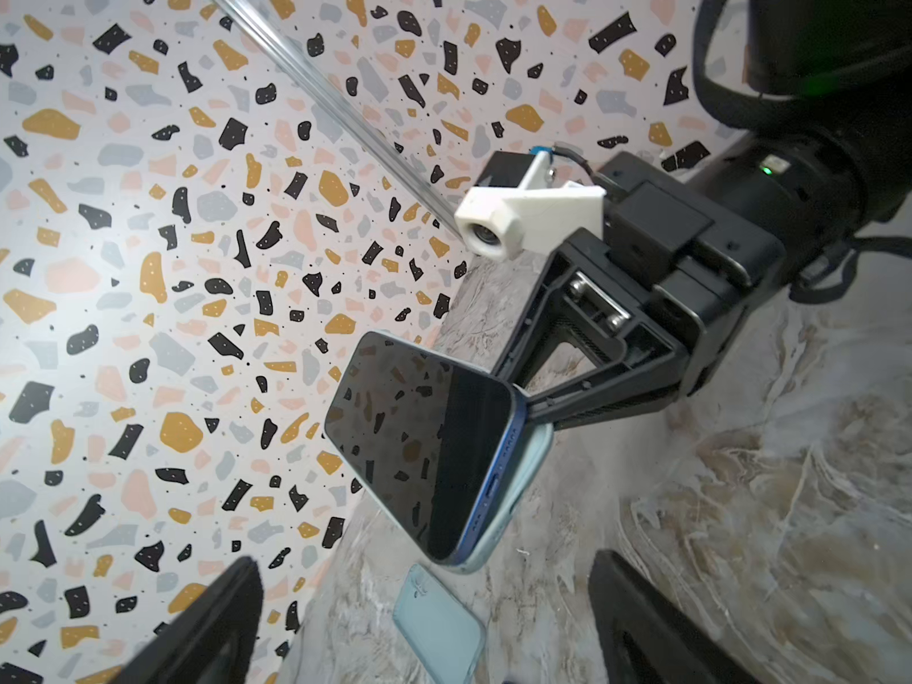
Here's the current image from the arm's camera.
Question: How far forward is the phone case located at 533,468, measured from the fingertips along where the gripper points? Tell me briefly.
Answer: 6 centimetres along the approach axis.

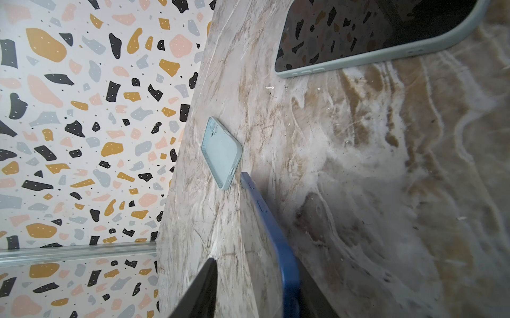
Question: How far forward is the pale mint-green soft phone case located at 358,61, measured from the fingertips along where the gripper points? Tell me briefly.
Answer: 8 centimetres along the approach axis.

